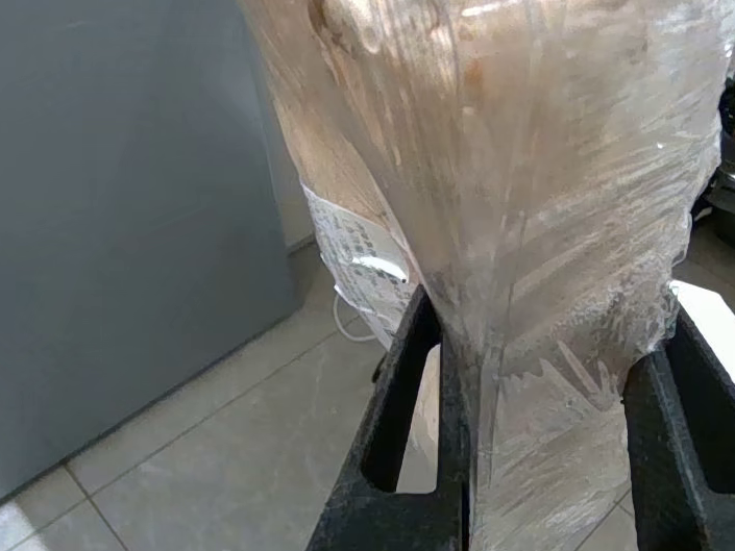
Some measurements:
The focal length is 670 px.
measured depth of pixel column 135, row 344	109.1cm.
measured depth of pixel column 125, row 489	111.3cm.
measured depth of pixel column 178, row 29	86.1cm.
